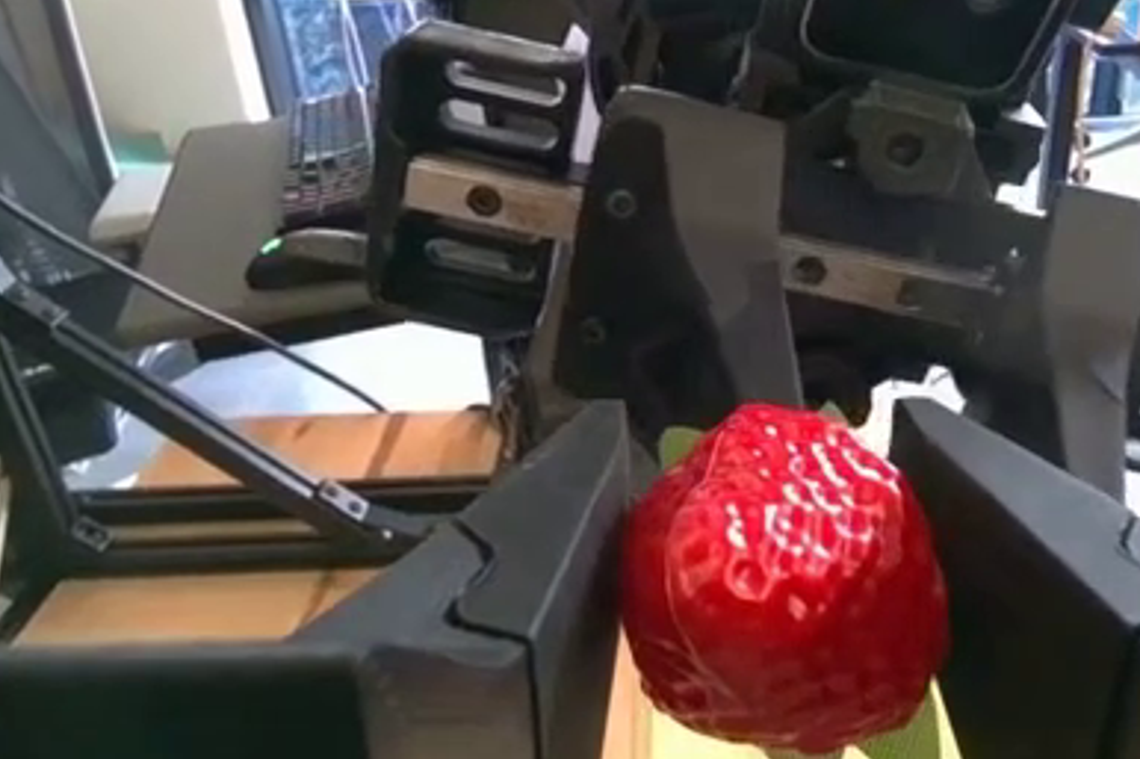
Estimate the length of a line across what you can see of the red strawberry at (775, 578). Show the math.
Real span ≈ 2.9 cm
Endpoints: (624, 578), (940, 578)
Span in pixels = 940 − 624 = 316 px
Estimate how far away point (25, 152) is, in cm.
155.9
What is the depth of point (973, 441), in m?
0.09
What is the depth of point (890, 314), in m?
0.18
